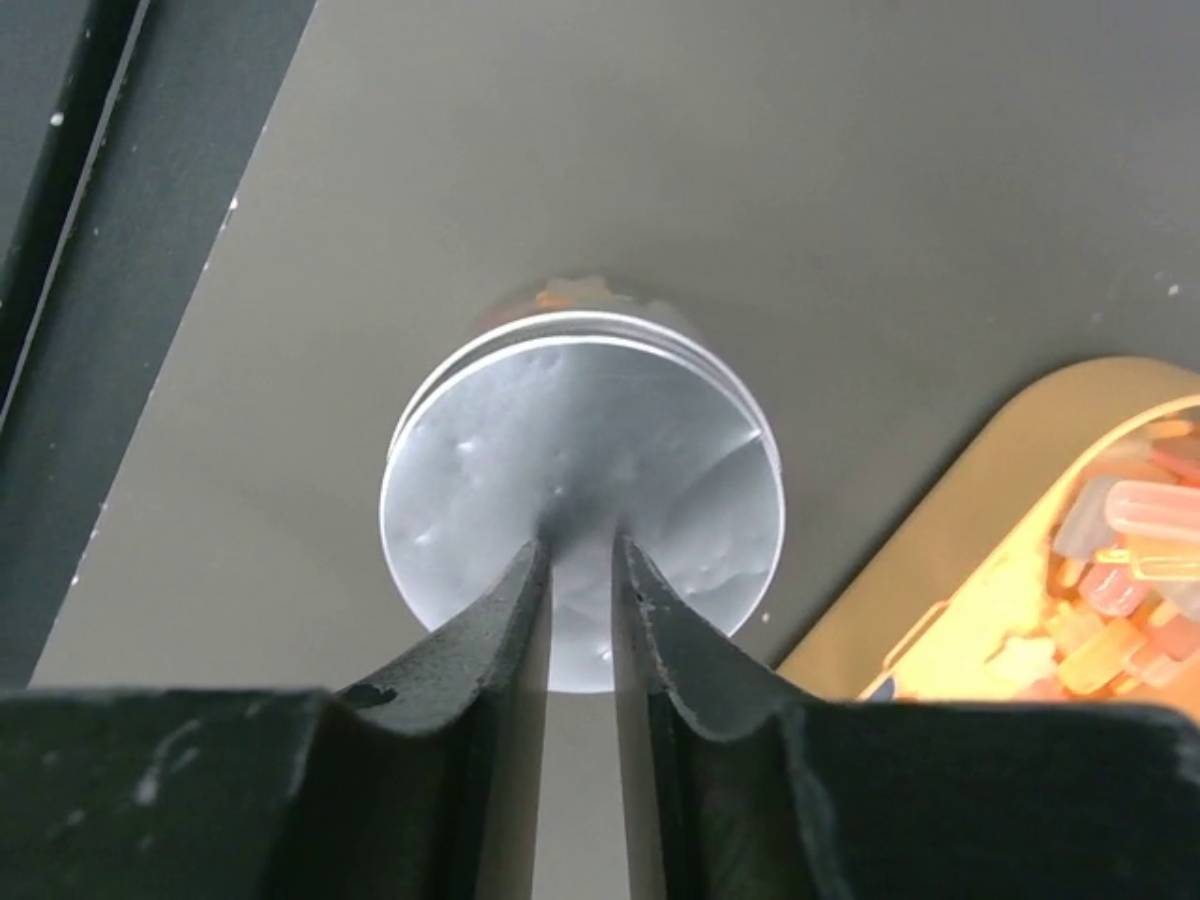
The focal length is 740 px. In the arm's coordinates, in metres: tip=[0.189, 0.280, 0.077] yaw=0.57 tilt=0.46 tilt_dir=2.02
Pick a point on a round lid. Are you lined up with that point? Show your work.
Round lid: at (565, 439)
Spot straight below the gripper: (581, 553)
Offset right in the picture ~ -0.003 m
Offset up in the picture ~ 0.025 m
Picture right, in the arm's axes = (cos(yaw), sin(yaw)) = (cos(0.57), sin(0.57)) = (0.842, 0.540)
Picture up, in the arm's axes = (-sin(yaw), cos(yaw)) = (-0.540, 0.842)
Move = offset right * picture right + offset up * picture up = -0.003 * (0.842, 0.540) + 0.025 * (-0.540, 0.842) = (-0.016, 0.019) m
New position = tip + move = (0.189, 0.280) + (-0.016, 0.019) = (0.173, 0.299) m
Distance to move = sqrt((-0.016)**2 + 0.019**2) = 0.025 m
Lined up (within 0.02 m)? 0.025 >= 0.02, so no
